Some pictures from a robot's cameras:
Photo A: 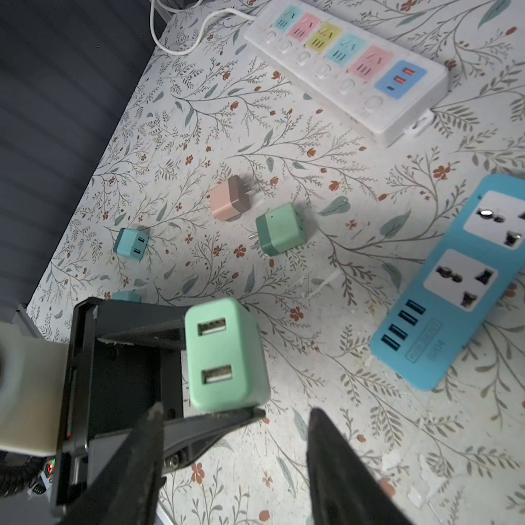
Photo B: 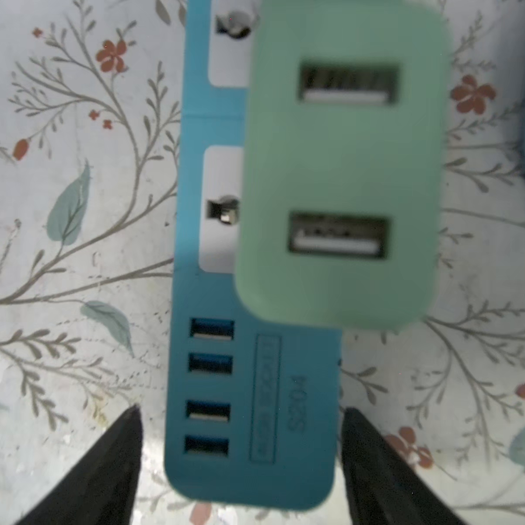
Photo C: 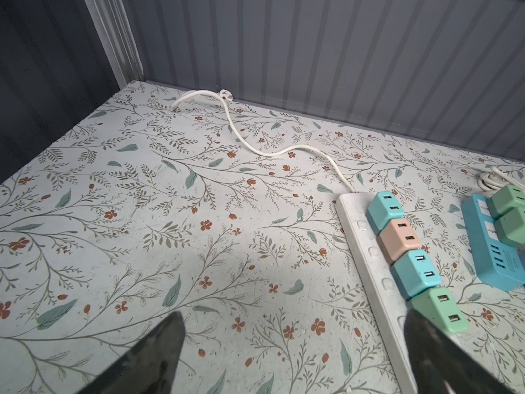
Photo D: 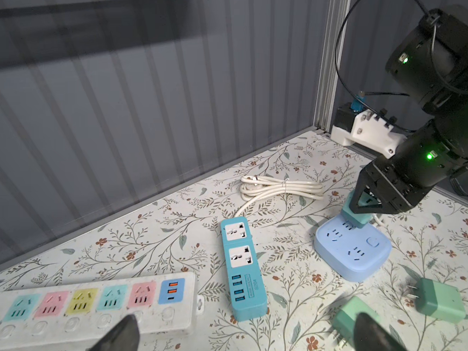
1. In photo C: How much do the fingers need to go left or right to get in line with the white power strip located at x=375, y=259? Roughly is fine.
Just about 11 cm to the right.
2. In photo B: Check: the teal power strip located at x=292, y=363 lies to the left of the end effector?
nope
